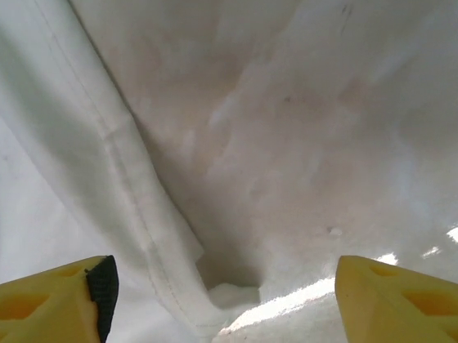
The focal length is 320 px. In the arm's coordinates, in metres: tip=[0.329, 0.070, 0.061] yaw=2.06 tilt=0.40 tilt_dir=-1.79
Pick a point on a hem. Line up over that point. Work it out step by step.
Hem: at (130, 188)
Spot straight below the gripper: (261, 207)
Offset right in the picture ≈ -0.065 m
Offset up in the picture ≈ 0.003 m
Picture right, in the arm's axes = (cos(yaw), sin(yaw)) = (cos(2.06), sin(2.06)) = (-0.470, 0.883)
Picture up, in the arm's axes = (-sin(yaw), cos(yaw)) = (-0.883, -0.470)
Move = offset right · picture right + offset up · picture up = -0.065 · (-0.470, 0.883) + 0.003 · (-0.883, -0.470) = (0.028, -0.059) m
New position = tip + move = (0.329, 0.070) + (0.028, -0.059) = (0.357, 0.011) m
Length of the move = √(0.028² + (-0.059)²) = 0.065 m
Lined up before moving (within 0.02 m)? 0.065 ≥ 0.02, so no
